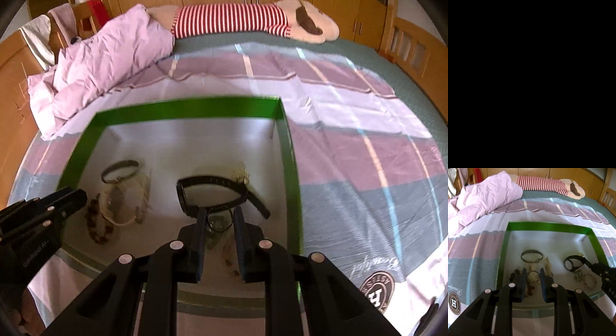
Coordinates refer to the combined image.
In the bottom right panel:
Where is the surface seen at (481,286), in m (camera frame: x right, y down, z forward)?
(-0.141, 0.096, 0.173)

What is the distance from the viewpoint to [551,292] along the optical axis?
0.073 meters

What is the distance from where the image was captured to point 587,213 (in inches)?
17.17

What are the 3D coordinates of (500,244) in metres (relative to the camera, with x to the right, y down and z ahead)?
(-0.104, -0.025, 0.249)

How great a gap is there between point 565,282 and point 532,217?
292 mm

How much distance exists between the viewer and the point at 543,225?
0.217m

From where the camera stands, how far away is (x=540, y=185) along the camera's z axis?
0.582m

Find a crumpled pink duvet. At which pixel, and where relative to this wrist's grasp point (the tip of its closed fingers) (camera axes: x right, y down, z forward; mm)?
[480,202], offset (-264, -281, 154)

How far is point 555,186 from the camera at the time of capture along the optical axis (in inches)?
22.86

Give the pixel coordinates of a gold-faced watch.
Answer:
[533, 277]

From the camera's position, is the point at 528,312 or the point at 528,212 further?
the point at 528,212

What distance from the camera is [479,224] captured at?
0.309 meters

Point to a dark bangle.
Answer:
[532, 256]

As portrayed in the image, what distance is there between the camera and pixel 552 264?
0.220 metres

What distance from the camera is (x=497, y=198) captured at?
0.326m

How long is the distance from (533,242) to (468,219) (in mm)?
349

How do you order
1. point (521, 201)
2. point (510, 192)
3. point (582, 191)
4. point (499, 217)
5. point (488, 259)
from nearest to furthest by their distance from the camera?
point (488, 259)
point (499, 217)
point (510, 192)
point (521, 201)
point (582, 191)

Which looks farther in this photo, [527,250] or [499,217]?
[499,217]

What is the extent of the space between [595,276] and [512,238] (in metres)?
0.299

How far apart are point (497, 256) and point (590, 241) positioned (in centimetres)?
31.6

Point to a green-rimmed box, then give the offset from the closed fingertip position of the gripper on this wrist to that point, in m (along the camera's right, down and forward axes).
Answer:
[545,226], offset (0.038, -0.106, 0.086)
